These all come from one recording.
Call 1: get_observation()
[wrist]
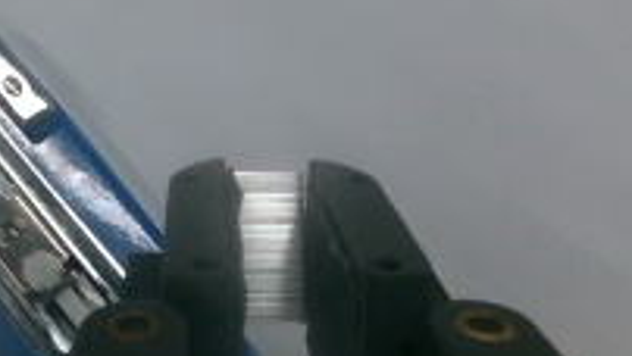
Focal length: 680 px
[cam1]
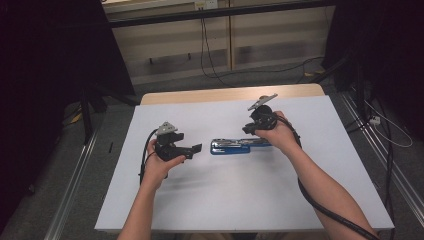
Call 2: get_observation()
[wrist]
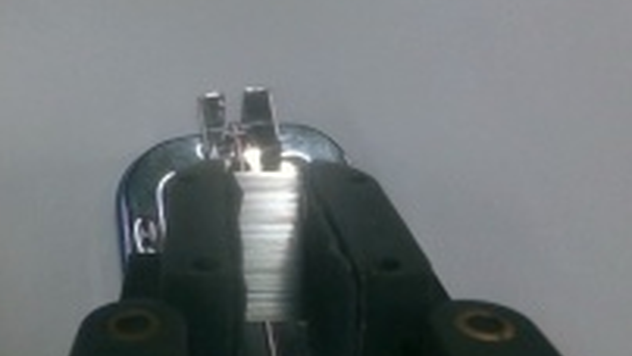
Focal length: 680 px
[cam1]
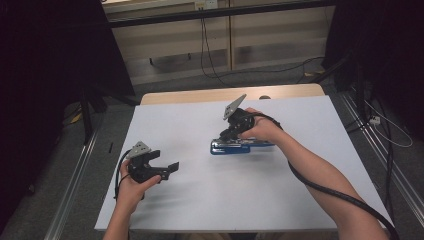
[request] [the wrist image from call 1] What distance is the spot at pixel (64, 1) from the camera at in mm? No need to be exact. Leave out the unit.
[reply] 196
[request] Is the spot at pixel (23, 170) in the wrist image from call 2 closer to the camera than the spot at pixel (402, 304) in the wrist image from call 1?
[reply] no
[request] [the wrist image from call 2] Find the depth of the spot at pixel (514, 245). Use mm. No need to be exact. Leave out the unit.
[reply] 173
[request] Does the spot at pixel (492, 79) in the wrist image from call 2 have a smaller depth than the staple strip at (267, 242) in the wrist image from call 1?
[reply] no
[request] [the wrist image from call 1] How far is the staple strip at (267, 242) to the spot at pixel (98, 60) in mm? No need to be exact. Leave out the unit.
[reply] 115
